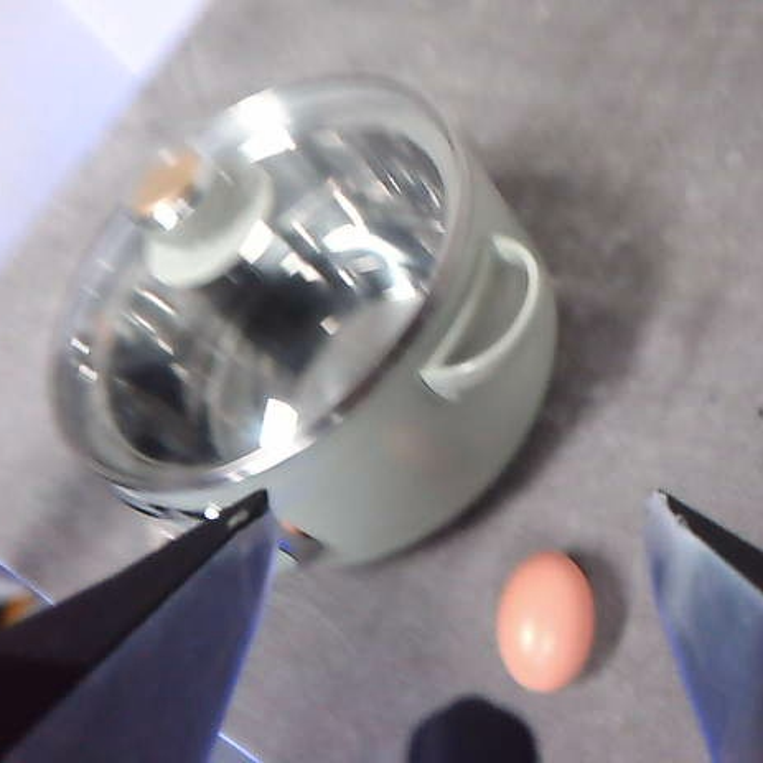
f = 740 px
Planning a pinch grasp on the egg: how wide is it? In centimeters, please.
4.2 cm
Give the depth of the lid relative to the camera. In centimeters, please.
44.5 cm
